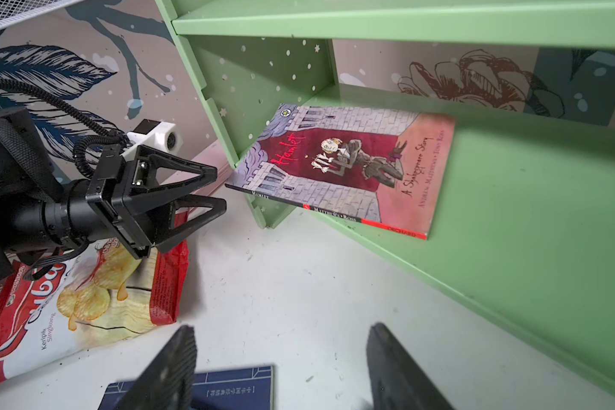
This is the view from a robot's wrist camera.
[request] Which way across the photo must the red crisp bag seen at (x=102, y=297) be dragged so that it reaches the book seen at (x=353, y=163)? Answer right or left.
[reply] right
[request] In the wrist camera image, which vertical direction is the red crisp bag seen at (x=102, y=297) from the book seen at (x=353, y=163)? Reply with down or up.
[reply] down
